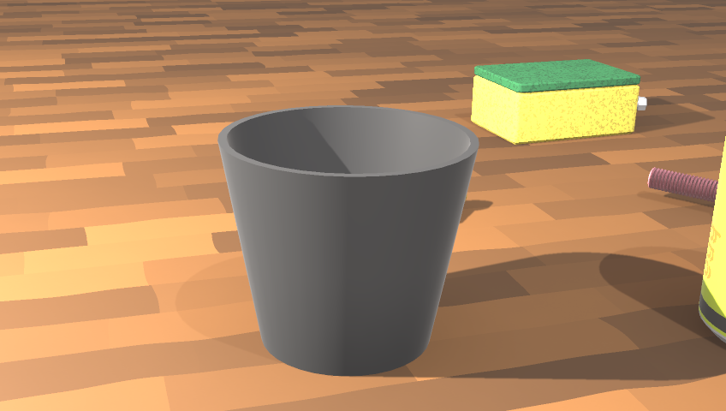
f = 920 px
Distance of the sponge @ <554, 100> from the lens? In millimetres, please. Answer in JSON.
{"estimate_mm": 595}
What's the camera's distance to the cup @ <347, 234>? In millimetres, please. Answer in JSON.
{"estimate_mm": 290}
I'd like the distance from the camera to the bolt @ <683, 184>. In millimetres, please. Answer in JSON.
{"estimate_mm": 486}
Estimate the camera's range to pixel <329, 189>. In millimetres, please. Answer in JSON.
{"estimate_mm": 282}
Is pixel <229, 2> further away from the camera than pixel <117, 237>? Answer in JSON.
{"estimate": true}
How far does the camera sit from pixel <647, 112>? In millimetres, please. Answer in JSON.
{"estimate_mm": 687}
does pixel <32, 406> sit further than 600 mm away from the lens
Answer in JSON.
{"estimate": false}
